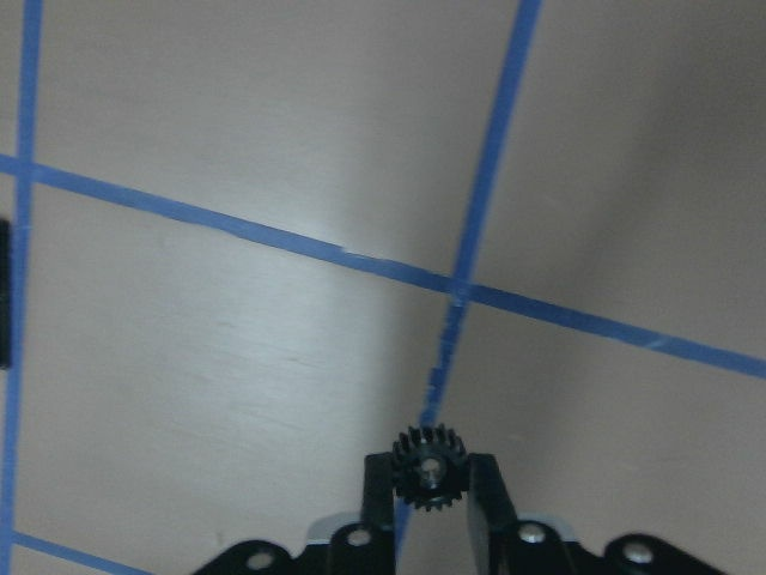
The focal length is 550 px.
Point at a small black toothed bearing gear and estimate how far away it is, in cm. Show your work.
Pixel: (429, 454)
Edges: (430, 427), (430, 509)
Size in pixels = 509 − 427 = 82 px
Actual size ≈ 2.2 cm
Depth = focal length × actual size ÷ size in pixels = 550 × 2.2 ÷ 82 = 14.8 cm
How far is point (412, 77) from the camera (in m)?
0.26
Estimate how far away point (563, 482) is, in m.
0.31
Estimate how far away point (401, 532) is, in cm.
32.6
